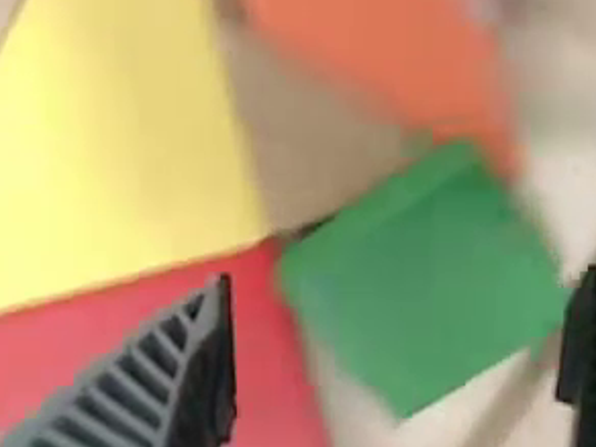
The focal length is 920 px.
Operator: What is the depth value of the yellow triangle seen at (80, 107)? (Unit: millimetres) Digits only.
Robot: 141
Operator: Between the spot at pixel (186, 423) and the green square seen at (421, 272), which is at greater depth?
Robot: green square seen at (421, 272)
Operator: What's the depth of the spot at pixel (241, 31) in this frame? (Unit: millimetres) Digits only.
Robot: 139
Operator: Quick one: the spot at pixel (315, 101) or the spot at pixel (162, 372), which is farther out from the camera?
Robot: spot at pixel (315, 101)
Operator: Guess how far the spot at pixel (123, 92) is from the lens. (Unit: millimetres) Digits only.
Robot: 140
Operator: the depth at the spot at pixel (437, 325)? (Unit: millimetres) Digits only.
Robot: 145
Operator: The spot at pixel (98, 443): more than 200mm from the lens or not?
Robot: no
